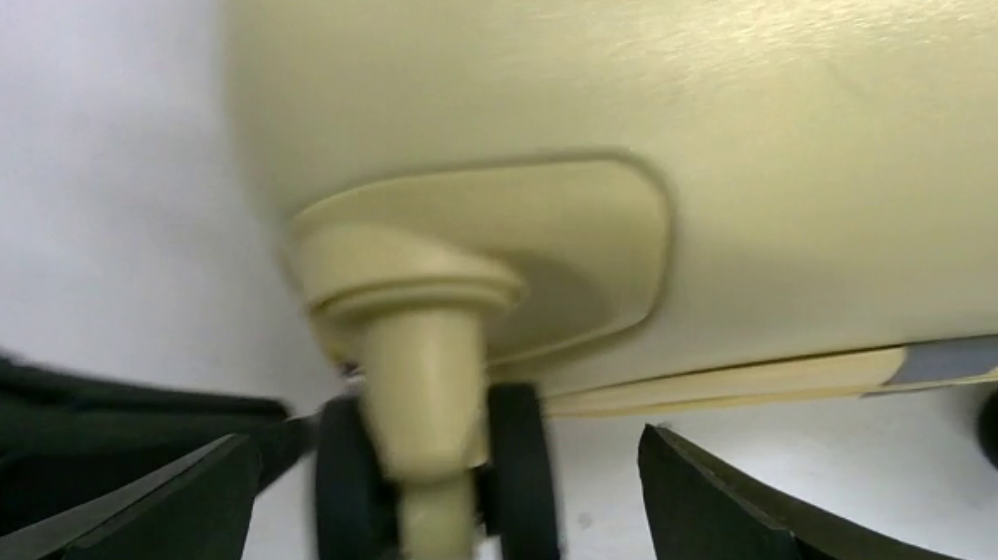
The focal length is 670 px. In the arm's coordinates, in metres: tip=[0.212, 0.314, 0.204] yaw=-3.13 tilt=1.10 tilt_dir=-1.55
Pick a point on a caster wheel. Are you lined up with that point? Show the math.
Caster wheel: pixel (433, 516)
Spot straight below the gripper: (446, 446)
Gap right in the image ≈ -0.002 m
Gap up in the image ≈ -0.015 m
Image right, in the arm's axes = (cos(yaw), sin(yaw)) = (cos(-3.13), sin(-3.13)) = (-1.000, -0.012)
Image up, in the arm's axes = (-sin(yaw), cos(yaw)) = (0.012, -1.000)
Move = gap right × image right + gap up × image up = -0.002 × (-1.000, -0.012) + (-0.015) × (0.012, -1.000) = (0.002, 0.015) m
Goal = tip + move = (0.212, 0.314) + (0.002, 0.015) = (0.214, 0.329) m
Distance to move = √(0.002² + 0.015²) = 0.015 m
Lined up (within 0.02 m)? 0.015 < 0.02, so yes
